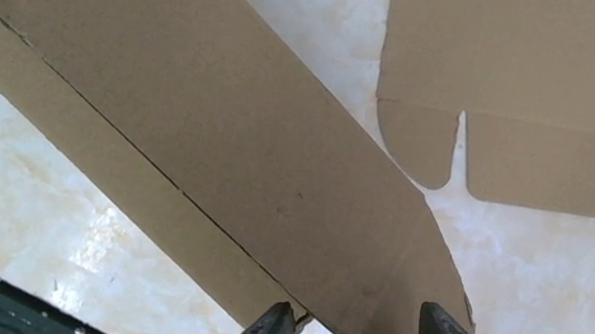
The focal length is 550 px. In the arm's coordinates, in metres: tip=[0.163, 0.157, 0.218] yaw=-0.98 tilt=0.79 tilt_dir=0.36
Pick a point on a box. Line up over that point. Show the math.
Box: pixel (91, 17)
Going straight down, the gripper lands at: (356, 313)
Error right in the image: about -0.062 m
Error up in the image: about 0.072 m
Image right, in the arm's axes = (cos(yaw), sin(yaw)) = (cos(-0.98), sin(-0.98)) = (0.557, -0.830)
Image up, in the arm's axes = (-sin(yaw), cos(yaw)) = (0.830, 0.557)
Move = error right * image right + error up * image up = -0.062 * (0.557, -0.830) + 0.072 * (0.830, 0.557) = (0.025, 0.092) m
Goal = tip + move = (0.163, 0.157) + (0.025, 0.092) = (0.188, 0.249) m
Distance to move = sqrt(0.025^2 + 0.092^2) = 0.095 m
Lined up before the move (within 0.02 m)? 0.095 >= 0.02, so no
